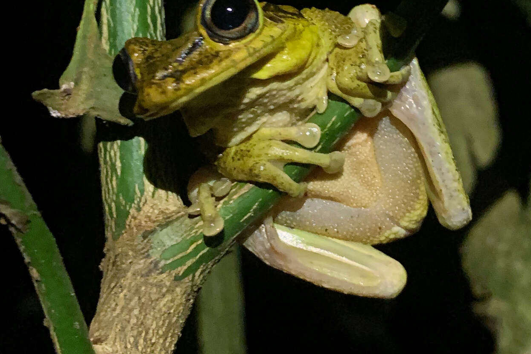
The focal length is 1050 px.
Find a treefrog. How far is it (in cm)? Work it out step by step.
Pixel: (274, 130)
Edge pixels: (187, 33), (457, 226)
Span in pixels = sqrt((457 - 187)**2 + (226 - 33)**2) = 332 px
Physical span ~ 5.5 cm
Depth = focal length * physical span / span in pixels = 1050 * 5.5 / 332 = 17.4 cm
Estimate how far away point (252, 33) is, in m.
0.16
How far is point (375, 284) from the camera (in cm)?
18.3
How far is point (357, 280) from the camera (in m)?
0.18
